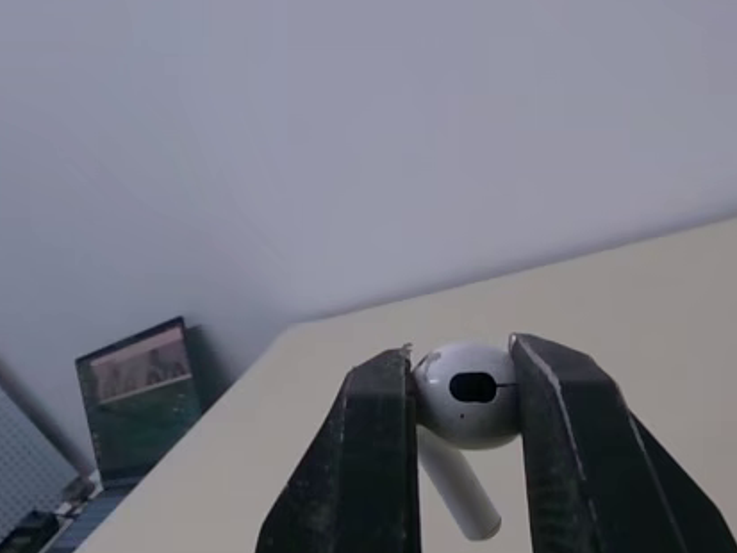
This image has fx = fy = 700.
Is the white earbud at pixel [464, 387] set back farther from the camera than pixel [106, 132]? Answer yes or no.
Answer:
no
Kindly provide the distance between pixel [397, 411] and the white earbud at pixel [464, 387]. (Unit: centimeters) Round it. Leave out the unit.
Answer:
2
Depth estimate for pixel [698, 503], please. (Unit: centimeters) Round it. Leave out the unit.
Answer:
6
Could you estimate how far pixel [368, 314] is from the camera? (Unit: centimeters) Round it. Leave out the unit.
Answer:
79
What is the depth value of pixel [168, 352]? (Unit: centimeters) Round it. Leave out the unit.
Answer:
101
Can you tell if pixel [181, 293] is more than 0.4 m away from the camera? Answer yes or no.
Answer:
yes
